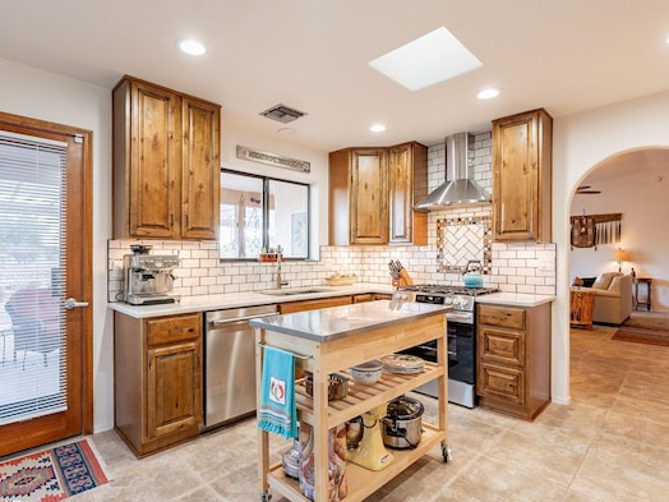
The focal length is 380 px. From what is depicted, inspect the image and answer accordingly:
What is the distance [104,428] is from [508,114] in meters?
4.17

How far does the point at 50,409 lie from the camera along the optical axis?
2.51 metres

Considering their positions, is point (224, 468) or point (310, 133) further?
point (310, 133)

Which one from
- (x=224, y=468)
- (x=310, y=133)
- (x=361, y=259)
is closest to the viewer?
(x=224, y=468)

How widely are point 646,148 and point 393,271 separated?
235cm

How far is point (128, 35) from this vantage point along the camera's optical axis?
84.4 inches

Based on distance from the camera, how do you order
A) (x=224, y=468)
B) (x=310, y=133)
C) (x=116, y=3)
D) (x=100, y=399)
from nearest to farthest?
1. (x=116, y=3)
2. (x=224, y=468)
3. (x=100, y=399)
4. (x=310, y=133)

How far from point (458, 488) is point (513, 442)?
798mm

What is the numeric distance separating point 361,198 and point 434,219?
33.7 inches

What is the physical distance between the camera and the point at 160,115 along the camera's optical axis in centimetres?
278

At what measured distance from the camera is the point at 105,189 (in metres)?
2.79

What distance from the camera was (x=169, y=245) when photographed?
3.16 metres

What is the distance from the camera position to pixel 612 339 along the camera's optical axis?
6.03 metres

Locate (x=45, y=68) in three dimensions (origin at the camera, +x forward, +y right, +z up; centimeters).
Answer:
(251, -195, 122)

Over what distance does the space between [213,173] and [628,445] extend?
11.9 ft

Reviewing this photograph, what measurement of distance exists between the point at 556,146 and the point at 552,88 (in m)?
0.75

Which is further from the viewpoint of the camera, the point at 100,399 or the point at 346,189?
the point at 346,189

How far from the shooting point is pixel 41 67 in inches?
98.0

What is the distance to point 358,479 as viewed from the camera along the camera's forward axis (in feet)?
6.38

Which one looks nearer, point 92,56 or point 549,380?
point 92,56

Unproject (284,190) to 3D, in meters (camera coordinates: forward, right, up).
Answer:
(4.33, -0.58, 0.68)

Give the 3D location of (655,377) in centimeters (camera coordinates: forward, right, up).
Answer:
(417, 338, -134)

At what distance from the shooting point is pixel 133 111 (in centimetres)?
265
